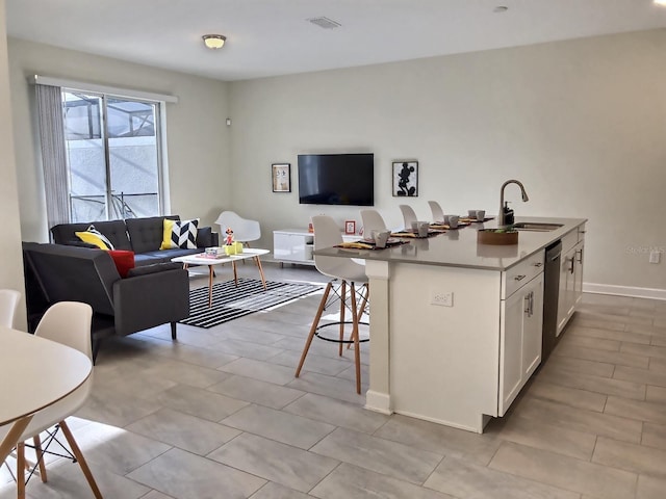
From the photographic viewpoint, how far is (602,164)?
5.93m

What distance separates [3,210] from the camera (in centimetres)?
377

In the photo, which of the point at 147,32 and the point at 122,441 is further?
the point at 147,32

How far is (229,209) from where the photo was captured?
8.73m

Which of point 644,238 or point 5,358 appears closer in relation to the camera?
point 5,358

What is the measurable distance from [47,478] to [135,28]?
431 cm

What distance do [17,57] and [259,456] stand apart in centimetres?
516

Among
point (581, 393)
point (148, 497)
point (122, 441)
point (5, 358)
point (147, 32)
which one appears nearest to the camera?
point (5, 358)

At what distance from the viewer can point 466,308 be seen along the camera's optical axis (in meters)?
2.89

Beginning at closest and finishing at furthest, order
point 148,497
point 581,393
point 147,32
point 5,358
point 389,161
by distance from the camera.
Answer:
point 5,358, point 148,497, point 581,393, point 147,32, point 389,161

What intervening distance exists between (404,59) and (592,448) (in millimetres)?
5312

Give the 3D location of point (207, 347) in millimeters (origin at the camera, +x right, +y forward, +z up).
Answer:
(-974, 4430, -764)

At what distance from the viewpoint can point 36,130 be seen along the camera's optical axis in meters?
6.06

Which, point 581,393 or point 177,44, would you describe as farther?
point 177,44

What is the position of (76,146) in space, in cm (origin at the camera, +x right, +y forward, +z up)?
(-298, 663, 120)

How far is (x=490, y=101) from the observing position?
645cm

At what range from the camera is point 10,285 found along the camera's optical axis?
3883 mm

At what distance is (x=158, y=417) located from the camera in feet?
10.5

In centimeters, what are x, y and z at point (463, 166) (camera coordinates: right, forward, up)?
(154, 671, 97)

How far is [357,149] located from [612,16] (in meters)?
3.33

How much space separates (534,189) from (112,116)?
16.7 ft

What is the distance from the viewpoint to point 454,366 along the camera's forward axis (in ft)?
9.75

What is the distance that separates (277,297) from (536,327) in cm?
316
